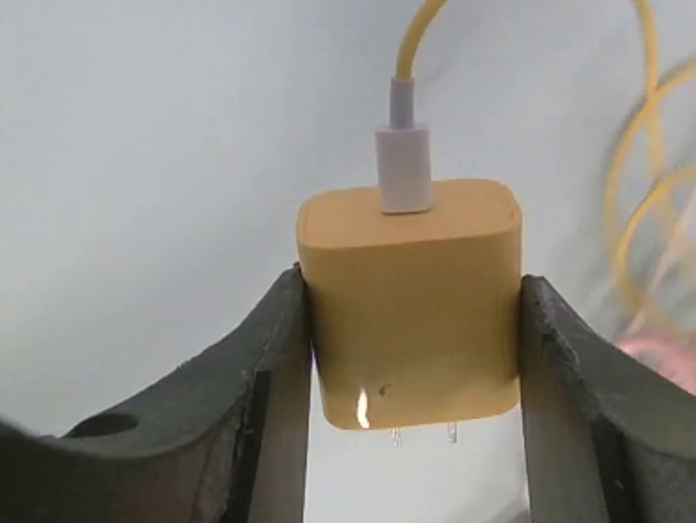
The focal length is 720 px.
[request] Report the depth difference of the point at (83, 359) with respect to the point at (380, 286).
[reply] 15.1cm
[request] Guess how far the point at (695, 375) is from the lens.
[reply] 27.8cm
[request] I want to know how far the point at (368, 35) is from the camera.
[reply] 25.6cm
[request] the depth at the point at (468, 511)?
[reply] 29.5cm
[request] What depth does the camera see the point at (556, 328) at?
[reply] 10.9cm
[request] Where along the depth axis is the point at (214, 331), counting from the camera?
[reply] 28.2cm
